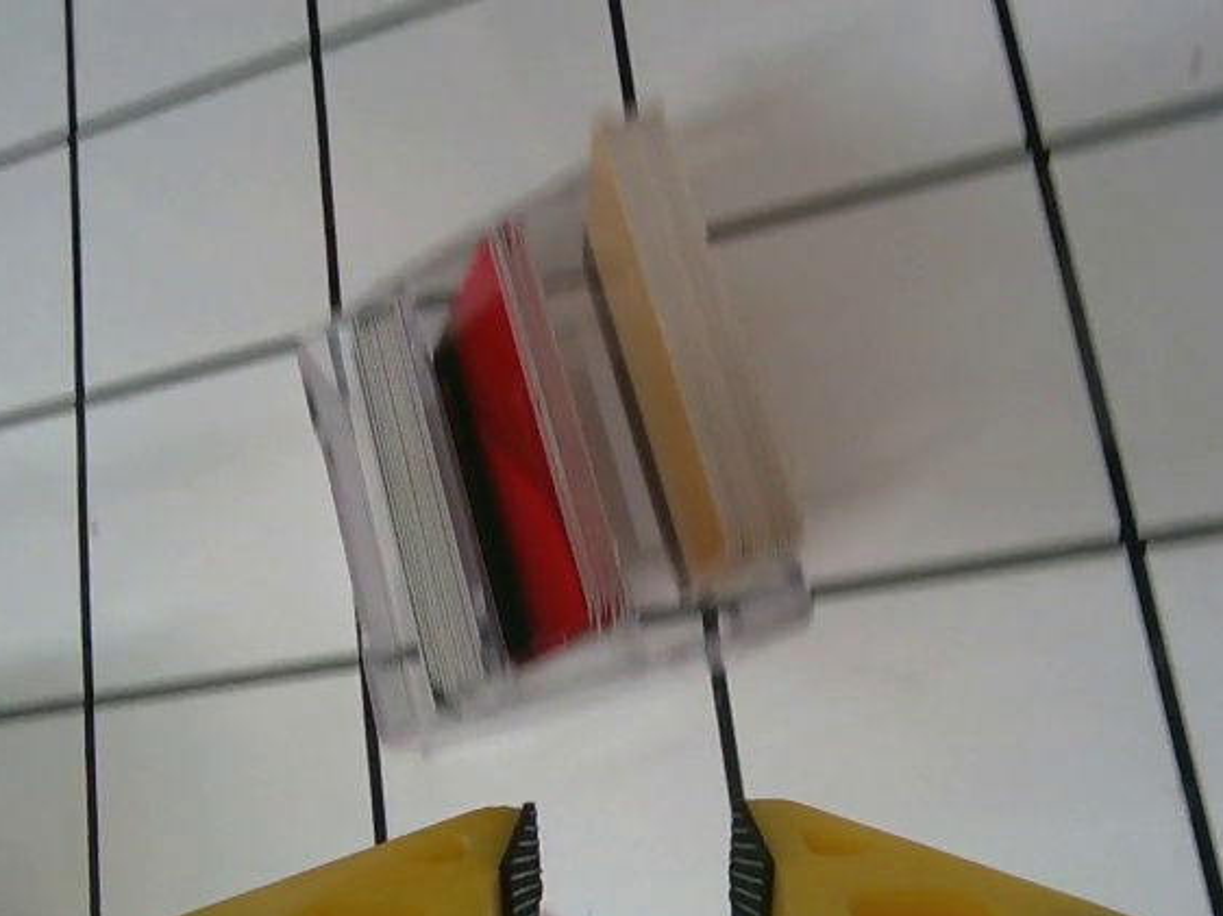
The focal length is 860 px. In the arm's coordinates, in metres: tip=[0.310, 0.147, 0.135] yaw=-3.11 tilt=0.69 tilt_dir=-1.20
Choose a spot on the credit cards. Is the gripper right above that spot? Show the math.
Credit cards: at (512, 468)
Going straight down, the gripper lands at: (770, 758)
Offset right in the image ≈ -0.043 m
Offset up in the image ≈ 0.063 m
Image right, in the arm's axes = (cos(yaw), sin(yaw)) = (cos(-3.11), sin(-3.11)) = (-1.000, -0.032)
Image up, in the arm's axes = (-sin(yaw), cos(yaw)) = (0.032, -1.000)
Move = offset right · image right + offset up · image up = -0.043 · (-1.000, -0.032) + 0.063 · (0.032, -1.000) = (0.045, -0.062) m
Goal = tip + move = (0.310, 0.147) + (0.045, -0.062) = (0.355, 0.085) m
Distance to move = √(0.045² + (-0.062)²) = 0.077 m
Lined up (within 0.02 m)? 0.077 ≥ 0.02, so no
